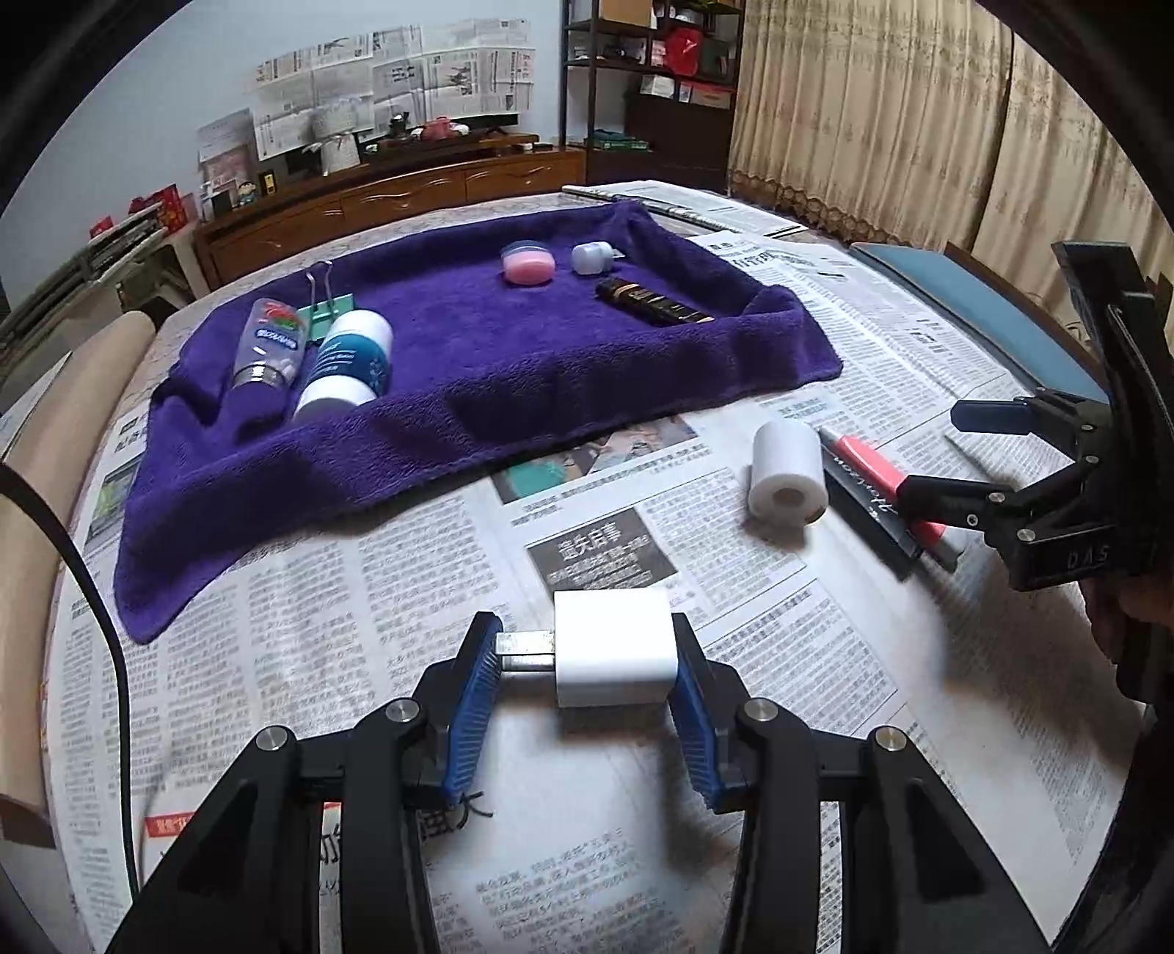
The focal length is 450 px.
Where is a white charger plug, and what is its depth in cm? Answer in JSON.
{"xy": [615, 646], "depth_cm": 10.0}
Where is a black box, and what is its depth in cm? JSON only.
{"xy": [654, 303], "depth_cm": 23.8}
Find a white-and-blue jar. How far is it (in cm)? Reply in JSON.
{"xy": [345, 364], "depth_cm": 15.8}
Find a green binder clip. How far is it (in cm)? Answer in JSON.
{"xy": [327, 312], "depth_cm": 22.9}
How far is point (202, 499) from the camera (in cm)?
12.4
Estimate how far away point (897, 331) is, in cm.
28.2
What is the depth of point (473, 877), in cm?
8.7
